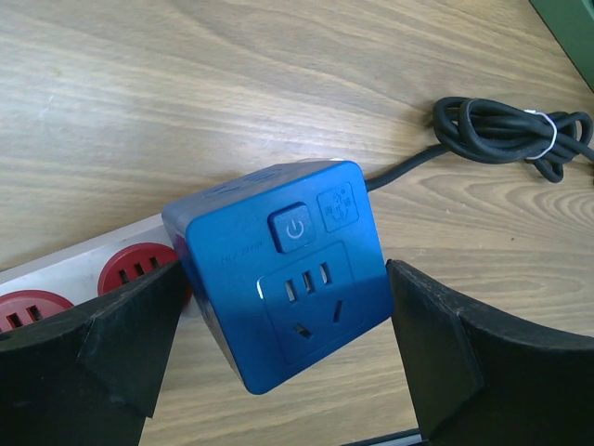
### what is distance of point (216, 84) to the camera
No need to be exact.
179mm

### Please tell me whether point (290, 285) or point (83, 179) is farther from the camera.
Point (83, 179)

### Which sits further from the lens, point (296, 332) or point (495, 122)?
Point (495, 122)

### distance camera point (387, 47)
No need to be exact.
218mm

### What's the camera's distance to point (72, 241)? No need to be exact.
162mm

